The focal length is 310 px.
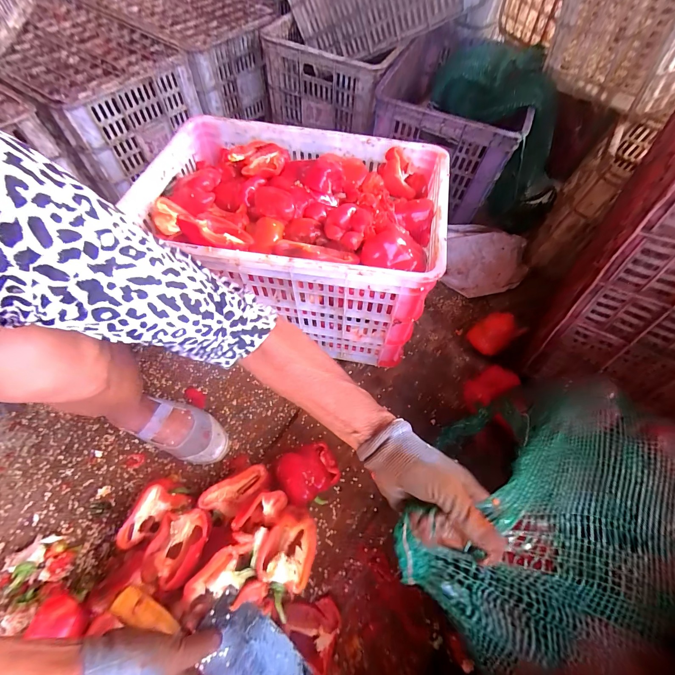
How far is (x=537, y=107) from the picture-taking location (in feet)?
2.45

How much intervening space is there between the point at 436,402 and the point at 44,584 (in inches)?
28.40

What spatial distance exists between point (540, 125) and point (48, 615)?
1.30m

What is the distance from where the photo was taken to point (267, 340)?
1.031 feet

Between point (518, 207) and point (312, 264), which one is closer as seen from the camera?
point (312, 264)

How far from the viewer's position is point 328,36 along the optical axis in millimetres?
835

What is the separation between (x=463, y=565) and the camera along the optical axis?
0.28m

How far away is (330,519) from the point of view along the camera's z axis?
53.5 cm

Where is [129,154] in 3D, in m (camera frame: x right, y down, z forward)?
(-0.484, -0.425, 0.714)

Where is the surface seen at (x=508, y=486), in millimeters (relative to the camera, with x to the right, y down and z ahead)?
(163, 143, 293)

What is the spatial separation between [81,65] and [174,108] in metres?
0.18

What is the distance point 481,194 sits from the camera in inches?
32.35

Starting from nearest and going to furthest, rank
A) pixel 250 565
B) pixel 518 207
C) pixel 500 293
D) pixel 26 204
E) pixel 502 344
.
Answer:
pixel 26 204 < pixel 250 565 < pixel 502 344 < pixel 500 293 < pixel 518 207

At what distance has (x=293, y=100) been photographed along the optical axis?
85.4cm

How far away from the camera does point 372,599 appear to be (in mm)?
488

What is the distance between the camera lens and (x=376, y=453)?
0.979ft

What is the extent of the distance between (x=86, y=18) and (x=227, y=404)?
980 mm

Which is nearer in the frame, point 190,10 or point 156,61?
point 156,61

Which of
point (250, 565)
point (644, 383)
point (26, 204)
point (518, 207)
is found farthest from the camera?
point (518, 207)

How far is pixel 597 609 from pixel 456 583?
123 millimetres

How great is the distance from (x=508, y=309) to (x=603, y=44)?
0.65 metres

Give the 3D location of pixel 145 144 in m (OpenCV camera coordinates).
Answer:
(-0.449, -0.451, 0.719)
